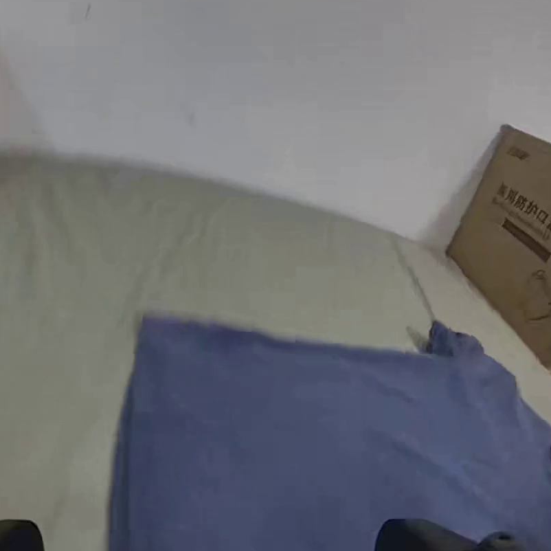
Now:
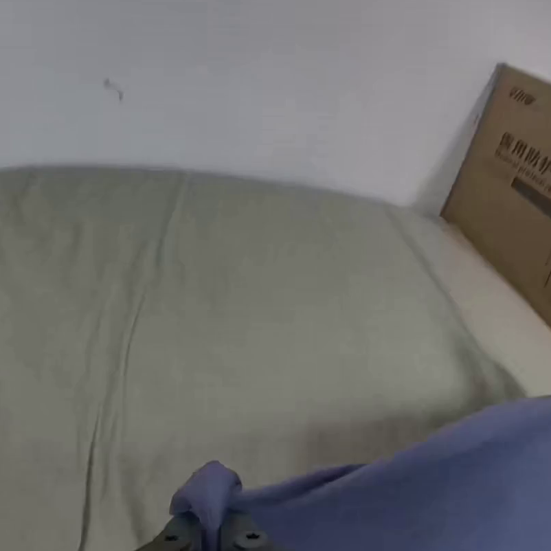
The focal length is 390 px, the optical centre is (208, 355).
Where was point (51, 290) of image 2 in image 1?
[134, 233]
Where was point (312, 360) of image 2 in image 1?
[305, 300]
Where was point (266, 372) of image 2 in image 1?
[272, 297]
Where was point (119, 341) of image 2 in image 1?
[177, 265]
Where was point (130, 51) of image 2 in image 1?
[205, 89]
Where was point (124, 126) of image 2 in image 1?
[193, 145]
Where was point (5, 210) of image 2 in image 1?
[99, 187]
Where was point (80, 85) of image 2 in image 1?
[165, 108]
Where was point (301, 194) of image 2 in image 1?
[323, 216]
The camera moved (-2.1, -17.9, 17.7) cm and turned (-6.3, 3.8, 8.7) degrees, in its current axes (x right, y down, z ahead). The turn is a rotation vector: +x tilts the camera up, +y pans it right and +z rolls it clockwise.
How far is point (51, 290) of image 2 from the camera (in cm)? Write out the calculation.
In image 1: (134, 233)
Lens distortion: too large to triangulate
Depth ~ 43.8 cm
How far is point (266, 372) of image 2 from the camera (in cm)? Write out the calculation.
In image 1: (272, 297)
Lens distortion: small
With the camera's turn undone = (272, 297) rotated by (6.3, -3.8, -8.7) degrees = (234, 246)
Shift in y = 246 - 372 = -126 px
Pixels from centre = 246 - 355 = -109 px
Depth = (focal length * move down - pixels from centre * move ahead) / shift = (390 * (-17.9) - (-109) * 17.7) / (-126) = (-6981 - (-1929.3)) / (-126) = -5051.7 / (-126) = 40.1 cm
